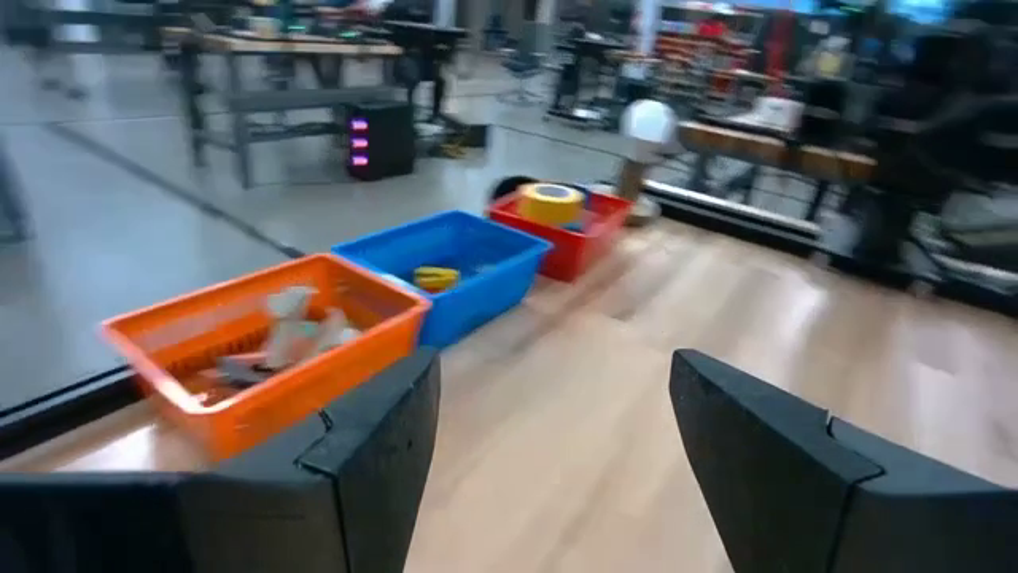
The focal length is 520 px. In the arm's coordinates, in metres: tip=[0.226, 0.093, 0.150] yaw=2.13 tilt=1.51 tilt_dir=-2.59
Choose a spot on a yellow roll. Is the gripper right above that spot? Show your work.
Yellow roll: pixel (554, 202)
Going straight down, the gripper lands: below the image
Error right in the image ≈ 0.035 m
Error up in the image ≈ 0.407 m
Image right, in the arm's axes = (cos(yaw), sin(yaw)) = (cos(2.13), sin(2.13)) = (-0.531, 0.848)
Image up, in the arm's axes = (-sin(yaw), cos(yaw)) = (-0.848, -0.531)
Move = error right · image right + error up · image up = 0.035 · (-0.531, 0.848) + 0.407 · (-0.848, -0.531) = (-0.364, -0.186) m
New position = tip + move = (0.226, 0.093) + (-0.364, -0.186) = (-0.138, -0.093) m
Length of the move = √((-0.364)² + (-0.186)²) = 0.409 m
Lined up (within 0.02 m)? 0.409 ≥ 0.02, so no
